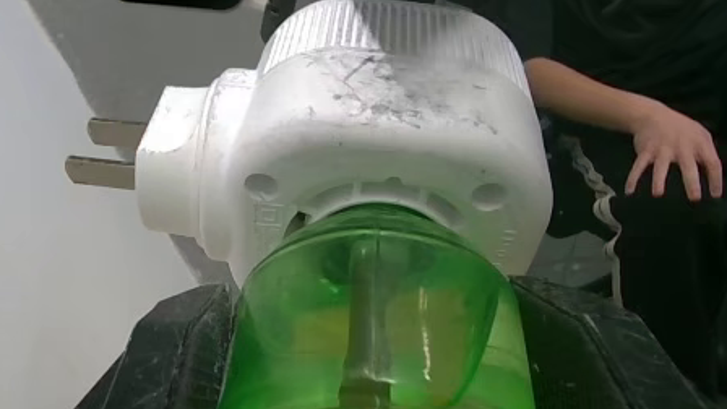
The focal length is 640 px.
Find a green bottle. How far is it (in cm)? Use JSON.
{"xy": [375, 404], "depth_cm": 7.1}
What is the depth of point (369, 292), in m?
0.078
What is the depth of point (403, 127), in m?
0.093
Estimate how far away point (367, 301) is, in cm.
7.8
